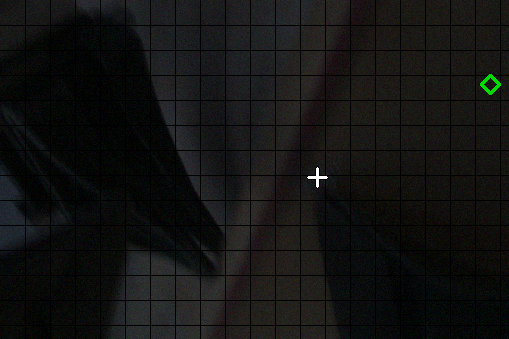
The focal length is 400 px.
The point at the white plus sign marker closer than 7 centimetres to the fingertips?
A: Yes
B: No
A: Yes
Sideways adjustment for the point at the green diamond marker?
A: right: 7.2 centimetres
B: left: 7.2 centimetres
A: right: 7.2 centimetres
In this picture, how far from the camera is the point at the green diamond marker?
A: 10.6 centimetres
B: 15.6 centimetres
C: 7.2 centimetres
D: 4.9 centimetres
A: 10.6 centimetres
